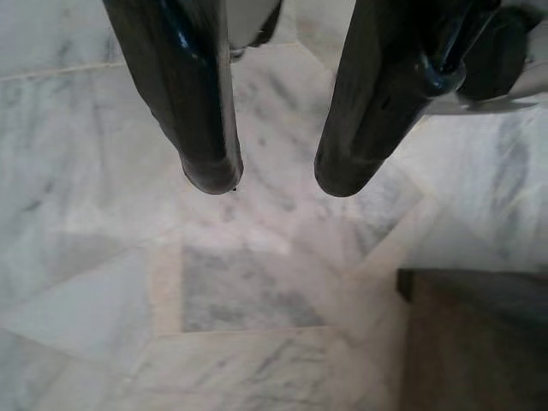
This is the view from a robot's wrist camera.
Prompt: I want the one farther from the camera, the spot at x=98, y=189 or the spot at x=328, y=331.
Response: the spot at x=328, y=331

Prompt: How far apart, point to point, are the spot at x=328, y=331 and the spot at x=364, y=137?
Response: 28 in

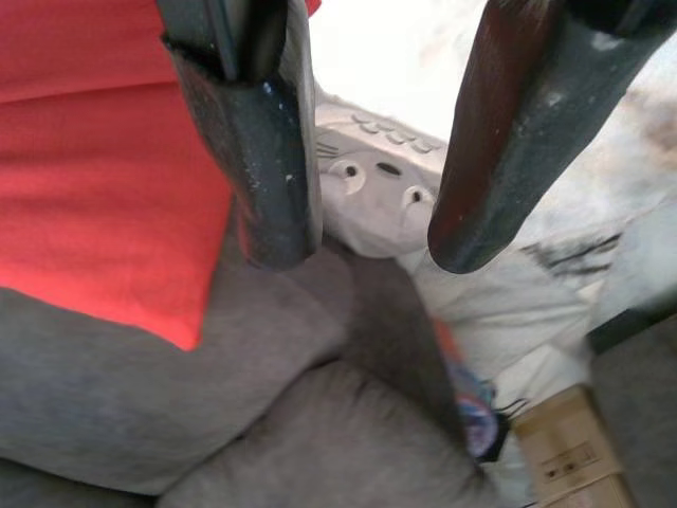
Prompt: I want the one farther from the camera, the spot at x=515, y=187 or the spot at x=90, y=217.
Response: the spot at x=90, y=217

Prompt: How far apart, point to point, are the spot at x=90, y=217 and the spot at x=438, y=430?
Response: 16 in

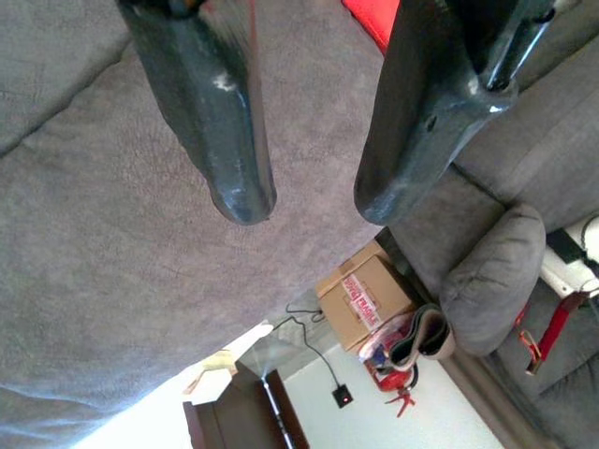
Prompt: I want the one farther from the camera, the spot at x=118, y=53 or the spot at x=201, y=396.
Response: the spot at x=201, y=396

Prompt: How far apart, point to point, are the spot at x=52, y=336 and the spot at x=80, y=120?
Response: 7 in

